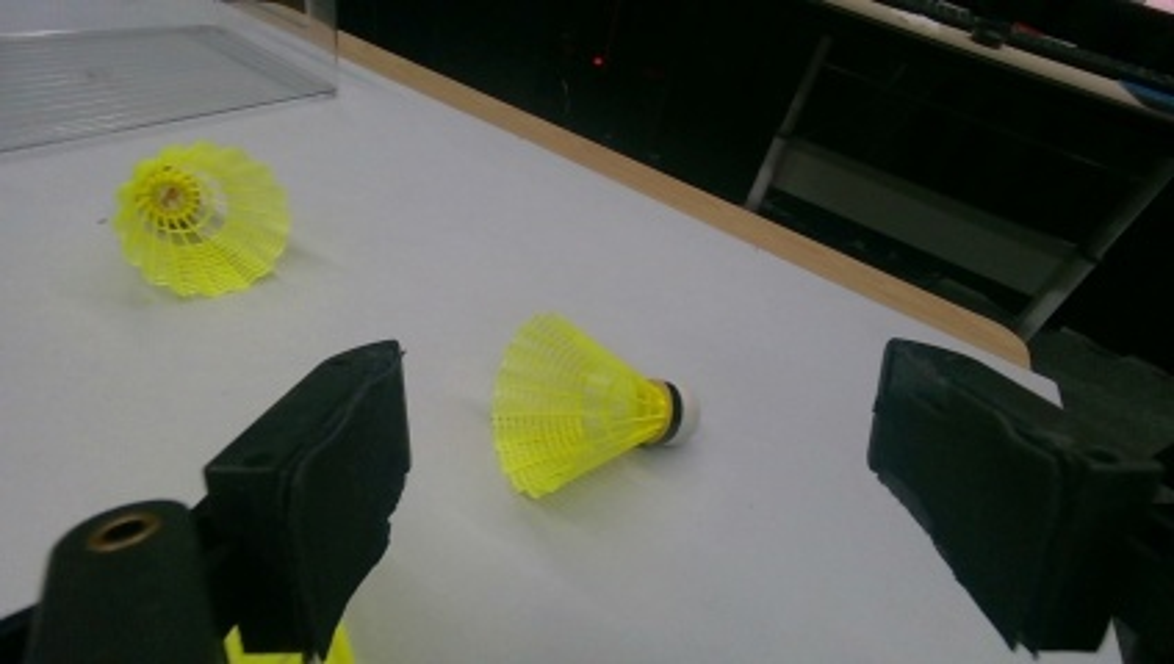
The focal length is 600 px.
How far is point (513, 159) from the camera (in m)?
0.44
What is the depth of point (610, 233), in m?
0.39
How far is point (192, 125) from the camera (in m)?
0.37
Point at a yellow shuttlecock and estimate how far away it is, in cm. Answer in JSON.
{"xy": [200, 219], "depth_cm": 28.6}
